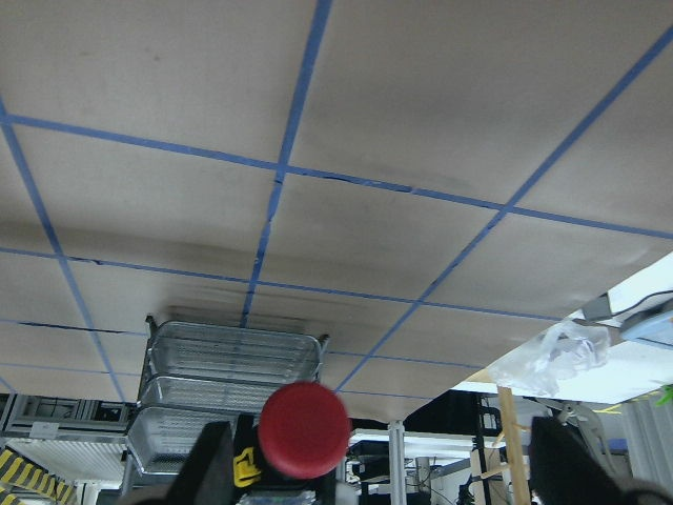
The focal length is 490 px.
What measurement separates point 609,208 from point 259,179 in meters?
0.366

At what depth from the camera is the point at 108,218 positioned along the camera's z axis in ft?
1.763

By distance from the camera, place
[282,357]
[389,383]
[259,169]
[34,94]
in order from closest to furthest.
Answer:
[34,94]
[259,169]
[282,357]
[389,383]

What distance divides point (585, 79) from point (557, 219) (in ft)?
0.628

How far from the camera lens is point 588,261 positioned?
1.991 feet

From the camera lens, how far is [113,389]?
3.644 ft

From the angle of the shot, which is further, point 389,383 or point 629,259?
point 389,383

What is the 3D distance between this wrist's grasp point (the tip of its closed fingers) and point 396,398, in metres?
1.045

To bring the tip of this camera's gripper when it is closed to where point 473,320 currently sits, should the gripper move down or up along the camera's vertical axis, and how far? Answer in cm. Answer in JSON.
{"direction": "down", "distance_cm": 4.6}

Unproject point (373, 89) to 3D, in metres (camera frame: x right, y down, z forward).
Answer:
(0.027, -0.130, 0.384)

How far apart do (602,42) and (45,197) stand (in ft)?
1.720

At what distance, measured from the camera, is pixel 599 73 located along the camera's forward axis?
0.369 m

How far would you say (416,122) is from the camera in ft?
1.356

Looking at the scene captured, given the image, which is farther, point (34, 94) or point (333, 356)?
point (333, 356)

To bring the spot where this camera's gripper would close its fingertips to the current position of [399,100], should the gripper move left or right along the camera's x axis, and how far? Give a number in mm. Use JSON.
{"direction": "right", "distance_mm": 36}

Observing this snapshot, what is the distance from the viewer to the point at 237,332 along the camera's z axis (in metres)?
0.777

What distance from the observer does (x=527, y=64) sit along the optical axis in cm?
36.3

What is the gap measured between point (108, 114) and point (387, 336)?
1.841ft

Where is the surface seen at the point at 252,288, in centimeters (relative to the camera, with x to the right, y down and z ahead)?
(-12.0, 4.8, 67.9)

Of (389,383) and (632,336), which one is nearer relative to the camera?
(632,336)

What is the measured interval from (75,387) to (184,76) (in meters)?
0.966

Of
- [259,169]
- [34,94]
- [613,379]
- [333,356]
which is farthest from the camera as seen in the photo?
[613,379]

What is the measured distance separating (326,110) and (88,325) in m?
0.605

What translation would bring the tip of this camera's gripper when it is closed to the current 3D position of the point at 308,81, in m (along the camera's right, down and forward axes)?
(-0.036, -0.192, 0.218)

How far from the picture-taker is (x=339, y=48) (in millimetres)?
353

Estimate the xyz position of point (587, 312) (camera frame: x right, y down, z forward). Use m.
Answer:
(0.436, 0.103, 0.857)

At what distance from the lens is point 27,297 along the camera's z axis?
706 millimetres
